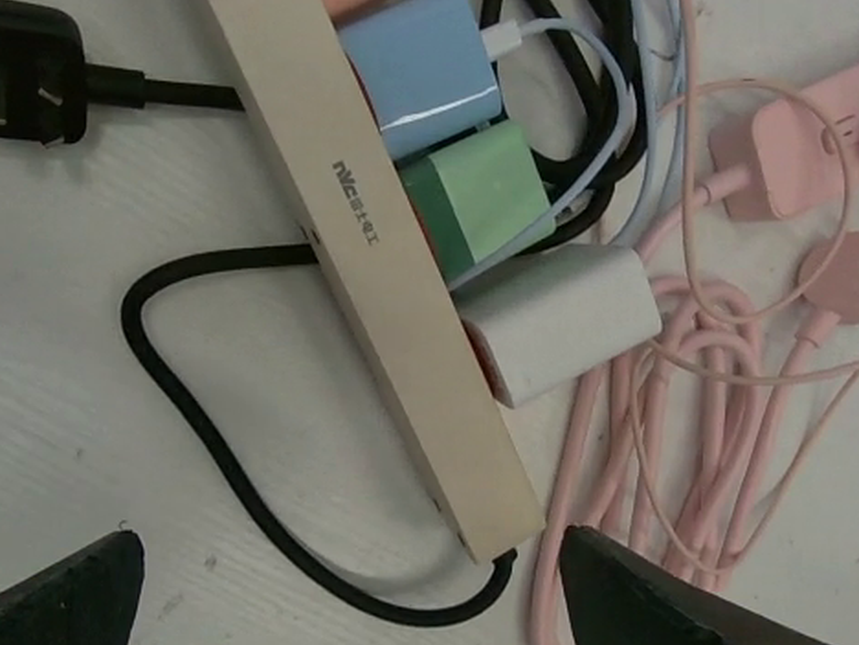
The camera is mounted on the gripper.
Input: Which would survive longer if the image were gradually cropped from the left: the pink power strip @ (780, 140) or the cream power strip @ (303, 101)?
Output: The pink power strip.
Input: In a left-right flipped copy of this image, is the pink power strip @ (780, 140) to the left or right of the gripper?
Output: Left.
